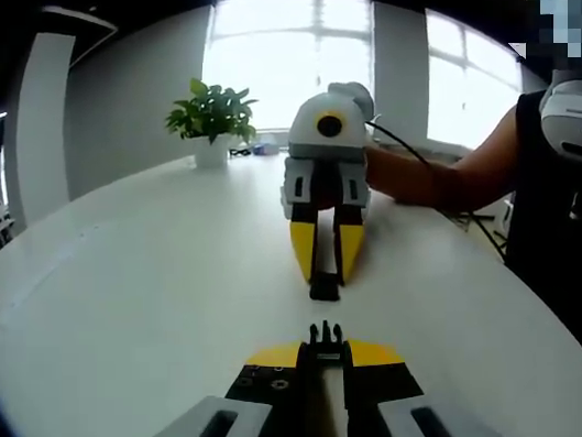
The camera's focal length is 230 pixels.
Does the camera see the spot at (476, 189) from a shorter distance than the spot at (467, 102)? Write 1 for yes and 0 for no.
1
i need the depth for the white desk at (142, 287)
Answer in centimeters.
18.2 cm
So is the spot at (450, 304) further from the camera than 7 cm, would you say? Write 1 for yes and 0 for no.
1
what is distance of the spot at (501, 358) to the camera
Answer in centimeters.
8.4 cm
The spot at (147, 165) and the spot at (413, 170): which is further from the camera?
the spot at (147, 165)
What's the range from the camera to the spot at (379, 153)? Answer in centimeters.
31.9 cm
